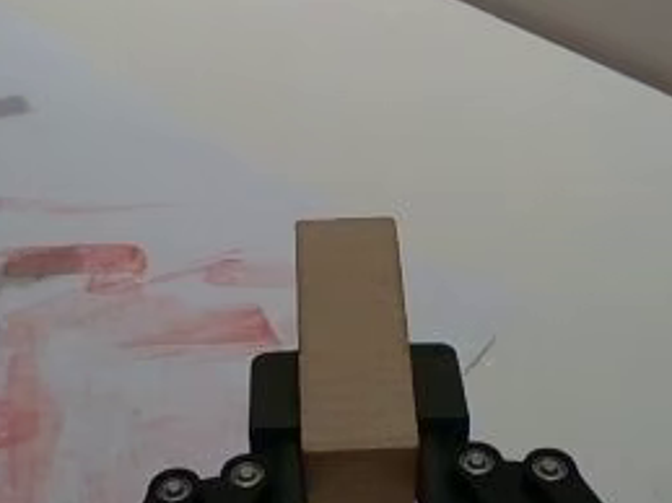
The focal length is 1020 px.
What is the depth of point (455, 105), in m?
0.371
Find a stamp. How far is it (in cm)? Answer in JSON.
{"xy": [351, 364], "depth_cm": 15.5}
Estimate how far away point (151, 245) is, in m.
0.306
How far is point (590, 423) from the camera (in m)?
0.266
